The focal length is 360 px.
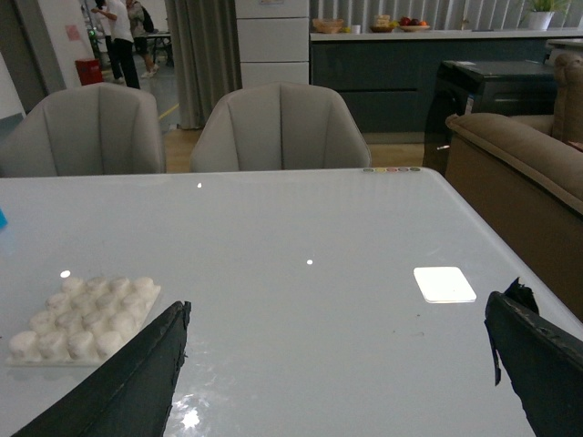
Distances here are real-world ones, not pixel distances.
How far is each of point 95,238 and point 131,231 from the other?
0.198ft

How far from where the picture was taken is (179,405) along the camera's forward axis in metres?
0.355

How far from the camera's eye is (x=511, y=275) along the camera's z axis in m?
0.522

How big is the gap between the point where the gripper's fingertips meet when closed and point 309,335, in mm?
351

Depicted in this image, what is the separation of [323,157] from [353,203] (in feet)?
0.995

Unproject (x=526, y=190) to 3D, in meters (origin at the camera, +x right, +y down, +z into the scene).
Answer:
(0.725, -0.099, 1.110)

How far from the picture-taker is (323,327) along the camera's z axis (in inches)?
17.49

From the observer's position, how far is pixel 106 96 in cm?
103.8

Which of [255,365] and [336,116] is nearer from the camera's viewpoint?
[255,365]

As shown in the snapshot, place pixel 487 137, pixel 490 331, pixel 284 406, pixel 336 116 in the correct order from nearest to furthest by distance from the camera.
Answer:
pixel 490 331 → pixel 284 406 → pixel 336 116 → pixel 487 137

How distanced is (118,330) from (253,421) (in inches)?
7.23

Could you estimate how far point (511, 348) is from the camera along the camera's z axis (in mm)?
89

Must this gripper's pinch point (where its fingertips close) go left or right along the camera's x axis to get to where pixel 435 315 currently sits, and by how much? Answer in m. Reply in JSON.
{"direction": "right", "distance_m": 0.174}

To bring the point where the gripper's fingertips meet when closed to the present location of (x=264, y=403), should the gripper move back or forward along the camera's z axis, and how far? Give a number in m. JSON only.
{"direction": "forward", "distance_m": 0.257}

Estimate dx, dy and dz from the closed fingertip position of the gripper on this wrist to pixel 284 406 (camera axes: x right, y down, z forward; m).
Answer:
(-0.015, 0.158, 0.255)

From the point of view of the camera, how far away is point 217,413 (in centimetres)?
34.8

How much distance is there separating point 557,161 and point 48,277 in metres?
1.266

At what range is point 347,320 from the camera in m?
0.453

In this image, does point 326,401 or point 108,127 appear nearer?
point 326,401

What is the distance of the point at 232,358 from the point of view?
1.327 ft

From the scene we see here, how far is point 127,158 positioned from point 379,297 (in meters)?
0.857

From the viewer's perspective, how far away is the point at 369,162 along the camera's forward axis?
936mm

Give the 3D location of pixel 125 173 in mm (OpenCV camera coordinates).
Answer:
(-487, -145, 1054)

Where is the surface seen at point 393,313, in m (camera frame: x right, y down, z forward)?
(0.130, 0.116, 0.462)

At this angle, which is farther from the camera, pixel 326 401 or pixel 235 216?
pixel 235 216

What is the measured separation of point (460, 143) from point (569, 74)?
0.440m

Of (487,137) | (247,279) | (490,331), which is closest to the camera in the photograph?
(490,331)
